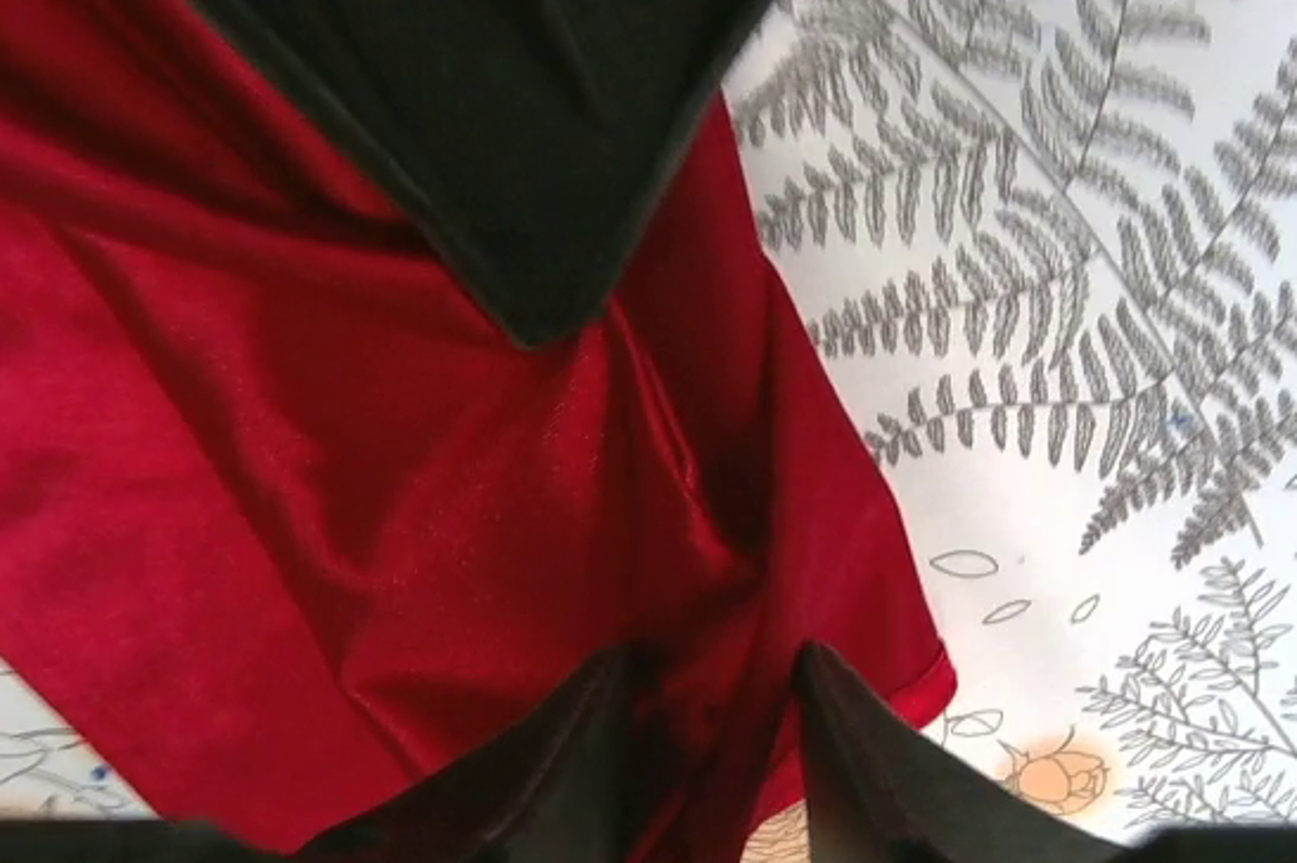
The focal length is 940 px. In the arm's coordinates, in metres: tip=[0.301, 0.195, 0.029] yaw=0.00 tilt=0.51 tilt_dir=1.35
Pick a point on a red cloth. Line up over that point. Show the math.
Red cloth: at (297, 534)
Spot straight below the gripper: (710, 653)
Offset right in the image ~ -0.064 m
Offset up in the image ~ 0.021 m
Image right, in the arm's axes = (cos(yaw), sin(yaw)) = (cos(0.00), sin(0.00)) = (1.000, 0.000)
Image up, in the arm's axes = (-sin(yaw), cos(yaw)) = (0.000, 1.000)
Move = offset right * image right + offset up * image up = -0.064 * (1.000, 0.000) + 0.021 * (0.000, 1.000) = (-0.064, 0.021) m
Target = tip + move = (0.301, 0.195) + (-0.064, 0.021) = (0.237, 0.216) m
Length of the move = sqrt((-0.064)**2 + 0.021**2) = 0.067 m
Lined up already (within 0.02 m)? 0.067 >= 0.02, so no
